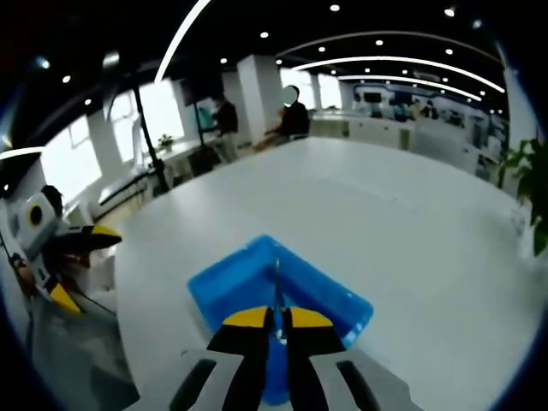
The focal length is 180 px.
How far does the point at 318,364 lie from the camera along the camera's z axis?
47 millimetres

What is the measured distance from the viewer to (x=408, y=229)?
277 millimetres

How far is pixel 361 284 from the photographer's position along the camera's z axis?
0.21m

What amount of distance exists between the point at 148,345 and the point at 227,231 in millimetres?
259

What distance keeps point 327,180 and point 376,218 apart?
211mm

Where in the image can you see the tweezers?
(276,277)

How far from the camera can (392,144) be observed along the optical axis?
1.85 meters

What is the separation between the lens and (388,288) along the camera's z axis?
19.7 centimetres

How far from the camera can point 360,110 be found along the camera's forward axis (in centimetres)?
389.1

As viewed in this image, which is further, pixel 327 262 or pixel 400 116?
pixel 400 116

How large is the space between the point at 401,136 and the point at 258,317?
2.56 meters

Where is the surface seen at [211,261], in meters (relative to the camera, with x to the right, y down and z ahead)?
(-0.112, 0.074, 0.288)

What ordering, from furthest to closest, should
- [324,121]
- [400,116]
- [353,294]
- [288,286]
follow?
[400,116]
[324,121]
[288,286]
[353,294]

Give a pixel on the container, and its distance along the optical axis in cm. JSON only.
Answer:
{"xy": [218, 300], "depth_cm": 21.6}

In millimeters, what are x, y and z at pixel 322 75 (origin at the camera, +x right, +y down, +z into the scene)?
(1368, -4286, 4095)

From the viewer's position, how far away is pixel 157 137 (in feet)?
9.19

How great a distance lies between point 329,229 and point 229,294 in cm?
20.1

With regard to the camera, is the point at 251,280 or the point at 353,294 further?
the point at 251,280

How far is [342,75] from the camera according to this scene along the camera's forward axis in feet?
13.77
